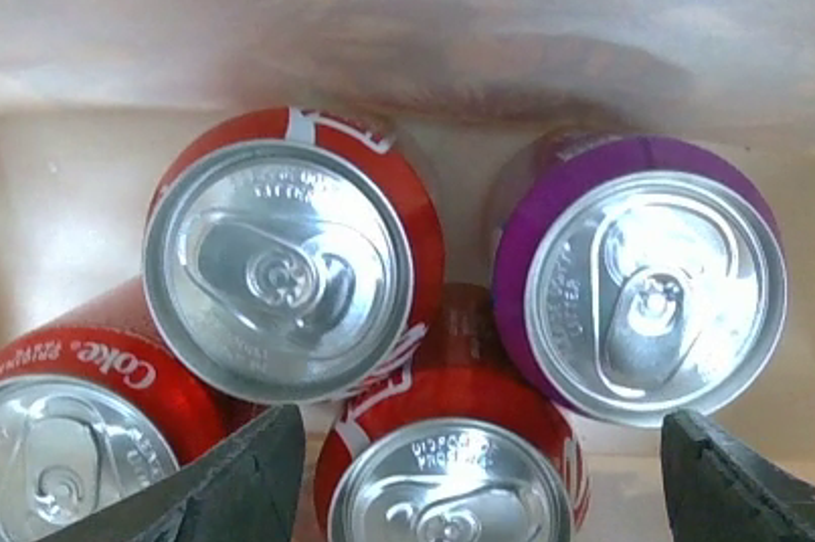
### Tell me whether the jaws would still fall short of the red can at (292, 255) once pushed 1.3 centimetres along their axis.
Yes.

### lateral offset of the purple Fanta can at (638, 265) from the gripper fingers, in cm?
3.0 centimetres right.

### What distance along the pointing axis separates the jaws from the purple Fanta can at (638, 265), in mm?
Approx. 30 millimetres.

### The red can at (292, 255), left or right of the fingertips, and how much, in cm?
3.8 centimetres left.

